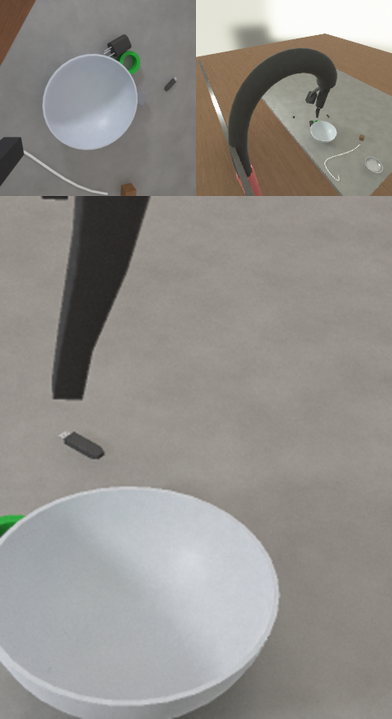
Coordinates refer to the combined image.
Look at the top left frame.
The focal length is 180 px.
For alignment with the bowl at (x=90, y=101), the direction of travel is left.
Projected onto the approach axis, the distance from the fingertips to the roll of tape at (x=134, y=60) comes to 12.2 in.
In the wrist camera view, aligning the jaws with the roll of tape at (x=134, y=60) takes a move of 2.1 in to the right and 0.3 in up.
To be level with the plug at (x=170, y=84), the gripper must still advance 13.5 in.
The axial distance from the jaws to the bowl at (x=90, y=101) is 10.7 in.
